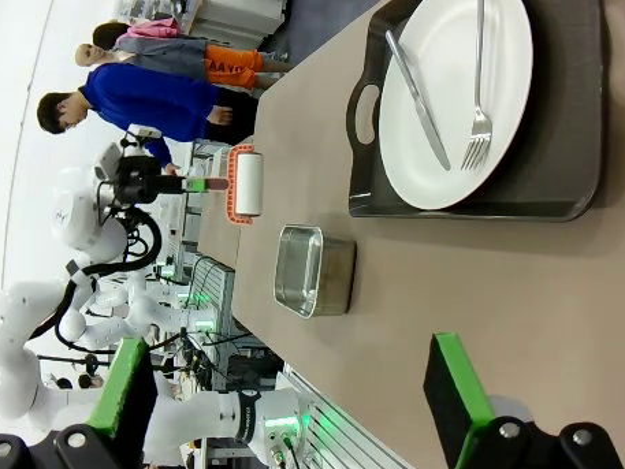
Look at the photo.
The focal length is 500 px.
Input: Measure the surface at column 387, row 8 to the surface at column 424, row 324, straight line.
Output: 0.408 m
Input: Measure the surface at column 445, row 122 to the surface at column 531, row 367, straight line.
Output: 0.265 m
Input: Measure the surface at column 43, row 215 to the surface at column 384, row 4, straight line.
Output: 4.383 m
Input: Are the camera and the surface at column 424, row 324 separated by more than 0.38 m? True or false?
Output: true
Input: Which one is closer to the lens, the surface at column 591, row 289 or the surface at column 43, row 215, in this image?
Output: the surface at column 591, row 289
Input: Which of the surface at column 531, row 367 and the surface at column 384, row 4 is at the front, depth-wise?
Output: the surface at column 531, row 367
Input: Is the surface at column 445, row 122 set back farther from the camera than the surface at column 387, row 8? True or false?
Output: false
